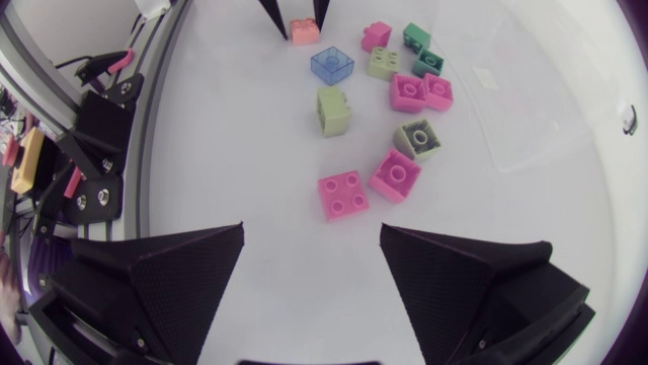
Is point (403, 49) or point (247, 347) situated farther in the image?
point (403, 49)

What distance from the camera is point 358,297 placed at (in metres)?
0.156

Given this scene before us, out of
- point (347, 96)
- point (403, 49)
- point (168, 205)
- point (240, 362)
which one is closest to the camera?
point (240, 362)

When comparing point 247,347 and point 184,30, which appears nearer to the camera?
point 247,347

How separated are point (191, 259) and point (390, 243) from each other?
7.9cm

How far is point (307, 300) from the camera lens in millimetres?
156

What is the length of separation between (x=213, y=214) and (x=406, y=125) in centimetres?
18.1

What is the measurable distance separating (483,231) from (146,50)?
1.444 feet

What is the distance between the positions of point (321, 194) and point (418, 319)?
117mm

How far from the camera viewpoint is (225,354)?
13.4cm

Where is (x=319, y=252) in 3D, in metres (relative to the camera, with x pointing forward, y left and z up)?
(0.169, -0.004, -0.063)

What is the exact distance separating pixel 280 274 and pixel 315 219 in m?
0.051

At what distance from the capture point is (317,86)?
225 millimetres

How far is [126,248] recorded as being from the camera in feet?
0.142

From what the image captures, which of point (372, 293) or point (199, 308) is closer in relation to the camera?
point (199, 308)

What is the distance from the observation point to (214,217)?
177 mm

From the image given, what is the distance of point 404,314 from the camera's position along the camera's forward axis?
0.150 meters

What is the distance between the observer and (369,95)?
222 millimetres

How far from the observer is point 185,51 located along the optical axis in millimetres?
252

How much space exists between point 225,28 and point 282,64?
0.129m

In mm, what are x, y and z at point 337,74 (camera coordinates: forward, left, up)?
(211, -22, 94)

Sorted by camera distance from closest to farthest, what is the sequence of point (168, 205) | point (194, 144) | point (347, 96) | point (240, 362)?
point (240, 362), point (168, 205), point (194, 144), point (347, 96)

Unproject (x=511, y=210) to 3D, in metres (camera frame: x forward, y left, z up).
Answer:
(0.180, -0.214, -0.043)
